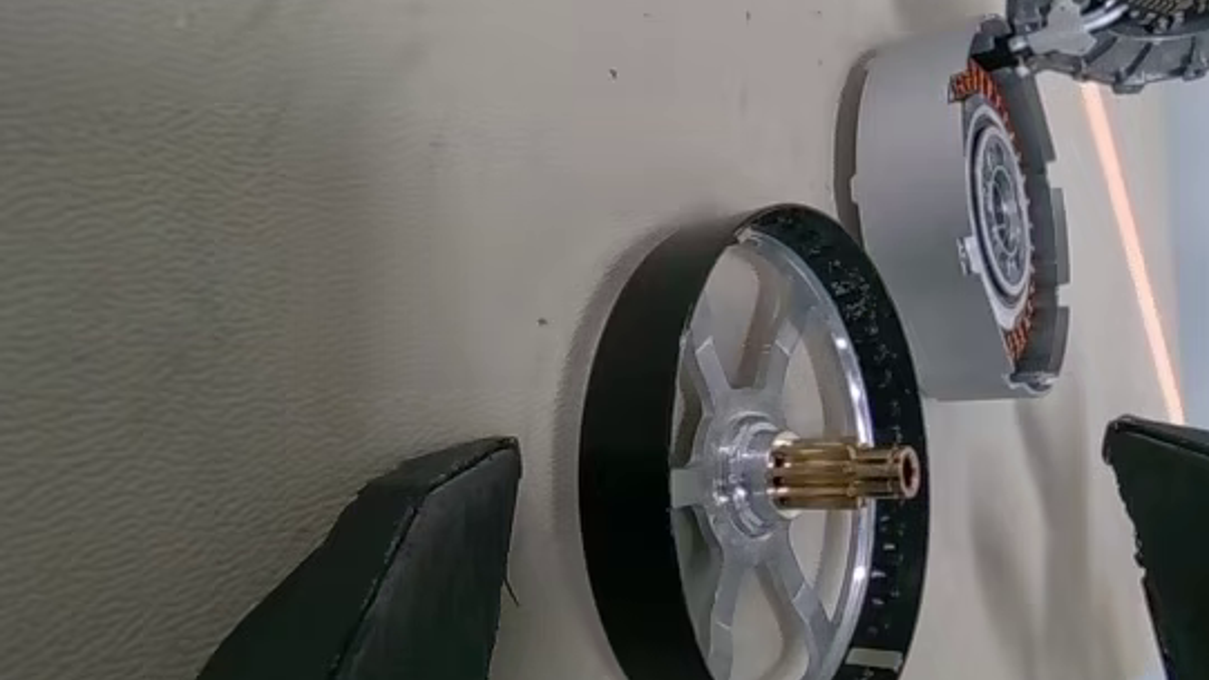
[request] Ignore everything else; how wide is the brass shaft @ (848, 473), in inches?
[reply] Roughly 0.4 in.
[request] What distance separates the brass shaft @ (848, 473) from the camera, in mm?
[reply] It's 132 mm away.
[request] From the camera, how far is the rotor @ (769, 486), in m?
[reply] That's 0.135 m.
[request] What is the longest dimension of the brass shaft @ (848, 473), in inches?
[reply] I'd put the brass shaft @ (848, 473) at 0.9 in.
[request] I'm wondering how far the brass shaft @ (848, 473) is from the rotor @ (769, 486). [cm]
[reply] Estimated: 1.2 cm.
